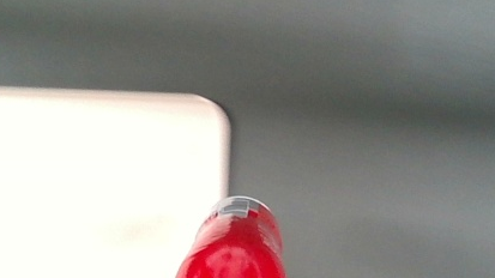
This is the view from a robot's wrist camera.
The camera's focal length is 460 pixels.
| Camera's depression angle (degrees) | 86 degrees |
